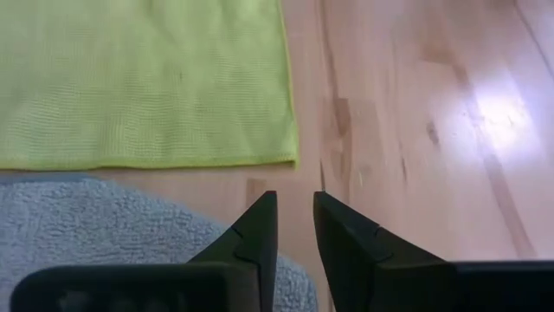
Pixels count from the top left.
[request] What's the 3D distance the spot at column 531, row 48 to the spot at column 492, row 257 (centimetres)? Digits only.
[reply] 21.9
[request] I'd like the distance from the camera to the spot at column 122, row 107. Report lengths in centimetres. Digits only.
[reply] 16.5
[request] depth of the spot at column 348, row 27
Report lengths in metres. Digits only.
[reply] 0.230
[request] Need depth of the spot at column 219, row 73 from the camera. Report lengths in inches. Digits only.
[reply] 7.3
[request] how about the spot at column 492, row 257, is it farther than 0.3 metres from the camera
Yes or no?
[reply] No.
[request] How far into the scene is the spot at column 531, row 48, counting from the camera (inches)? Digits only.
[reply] 10.3
